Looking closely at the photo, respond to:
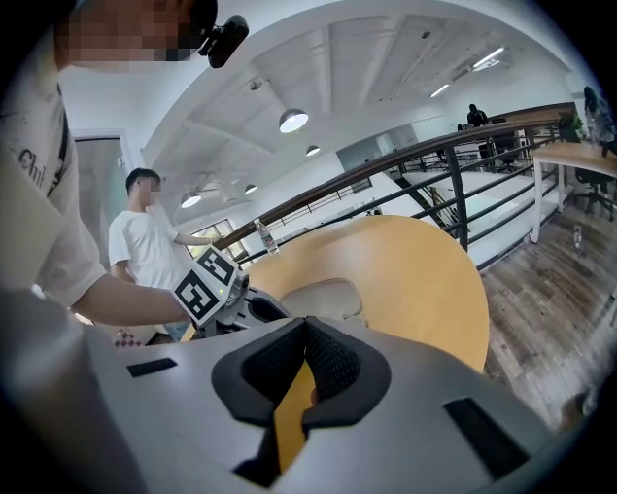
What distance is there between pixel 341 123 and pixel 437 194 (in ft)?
14.036

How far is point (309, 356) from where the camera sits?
98mm

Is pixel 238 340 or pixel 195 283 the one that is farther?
pixel 195 283

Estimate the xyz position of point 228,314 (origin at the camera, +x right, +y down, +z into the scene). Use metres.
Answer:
(-0.108, 0.093, 0.177)

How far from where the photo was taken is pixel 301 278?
0.462 meters

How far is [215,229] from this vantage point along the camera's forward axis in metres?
5.322

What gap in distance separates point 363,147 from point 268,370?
693.7 centimetres

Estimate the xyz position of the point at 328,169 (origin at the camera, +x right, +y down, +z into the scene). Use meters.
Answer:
(0.838, -3.165, 5.559)

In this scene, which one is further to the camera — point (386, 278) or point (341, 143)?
point (341, 143)

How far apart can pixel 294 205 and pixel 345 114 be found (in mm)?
6019

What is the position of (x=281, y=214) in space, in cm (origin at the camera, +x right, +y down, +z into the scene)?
(-17.5, -20.9, 91.9)

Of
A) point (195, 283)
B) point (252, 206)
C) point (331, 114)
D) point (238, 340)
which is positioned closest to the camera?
point (238, 340)

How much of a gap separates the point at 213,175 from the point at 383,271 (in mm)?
5534

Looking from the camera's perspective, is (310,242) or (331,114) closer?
(310,242)

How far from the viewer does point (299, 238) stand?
2.966ft

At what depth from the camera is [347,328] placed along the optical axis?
0.286 feet

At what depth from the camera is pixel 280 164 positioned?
5553mm

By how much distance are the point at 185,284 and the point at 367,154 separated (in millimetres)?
6911

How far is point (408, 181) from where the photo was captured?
4.815 meters

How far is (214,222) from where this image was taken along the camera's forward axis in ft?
16.788

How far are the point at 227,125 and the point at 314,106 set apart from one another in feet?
9.362

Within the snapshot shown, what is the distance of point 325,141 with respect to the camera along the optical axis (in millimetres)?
5028

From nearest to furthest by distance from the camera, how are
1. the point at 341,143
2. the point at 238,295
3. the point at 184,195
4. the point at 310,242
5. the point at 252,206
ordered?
1. the point at 238,295
2. the point at 310,242
3. the point at 184,195
4. the point at 341,143
5. the point at 252,206
